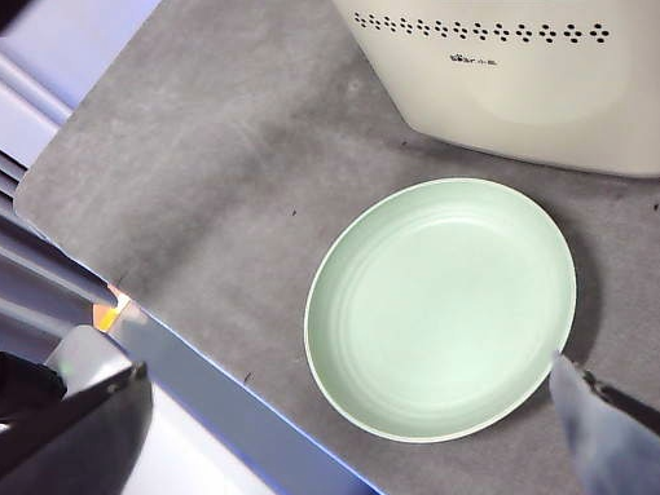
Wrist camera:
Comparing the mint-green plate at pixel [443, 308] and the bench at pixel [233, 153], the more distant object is the bench.
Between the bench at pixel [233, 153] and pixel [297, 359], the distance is 26.5cm.
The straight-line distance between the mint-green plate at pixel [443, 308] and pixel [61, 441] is 34.1cm.
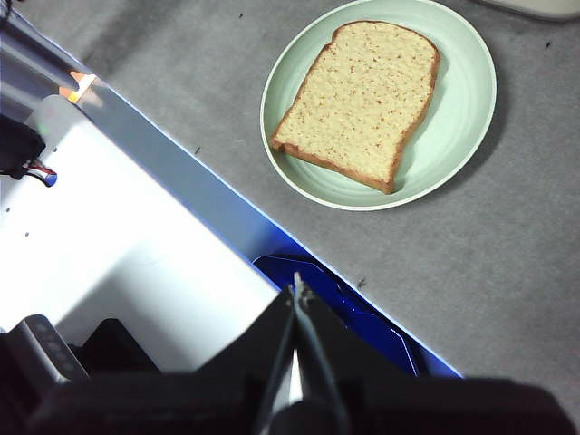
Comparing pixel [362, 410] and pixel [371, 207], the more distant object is pixel [371, 207].
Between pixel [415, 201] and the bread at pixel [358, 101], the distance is 10.0cm.
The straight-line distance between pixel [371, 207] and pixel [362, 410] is 27.1cm.
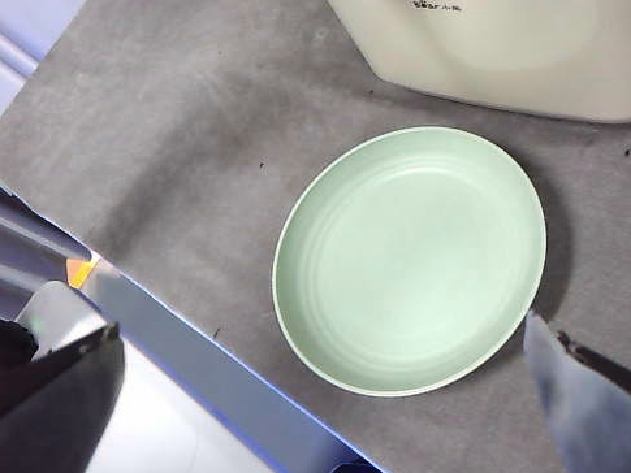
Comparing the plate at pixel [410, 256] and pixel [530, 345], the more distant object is the plate at pixel [410, 256].
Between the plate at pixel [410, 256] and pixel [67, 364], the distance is 32.8cm.
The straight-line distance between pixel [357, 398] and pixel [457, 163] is 18.1cm.
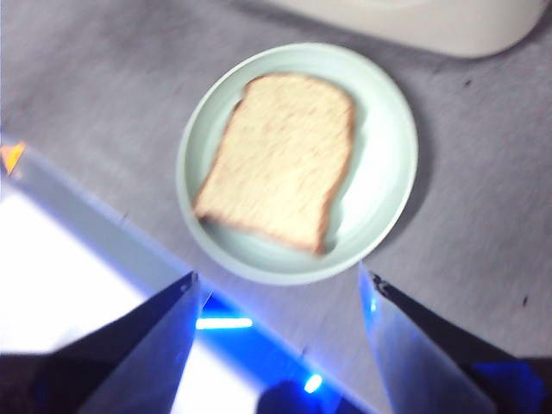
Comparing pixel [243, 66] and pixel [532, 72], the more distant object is pixel [243, 66].
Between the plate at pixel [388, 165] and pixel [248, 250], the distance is 13.3cm.
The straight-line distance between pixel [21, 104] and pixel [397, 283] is 46.8cm.
